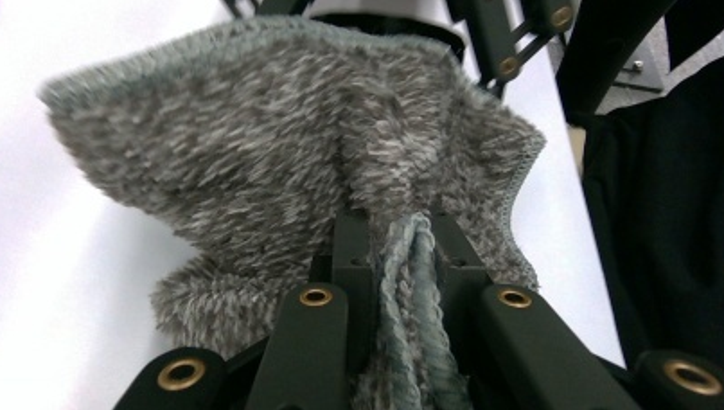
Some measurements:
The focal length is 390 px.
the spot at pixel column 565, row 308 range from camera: 6 in
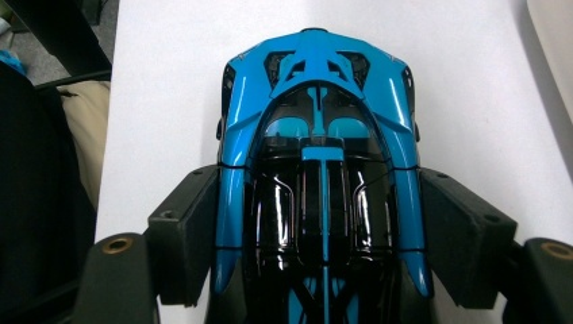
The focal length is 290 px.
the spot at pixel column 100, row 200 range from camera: 5 in
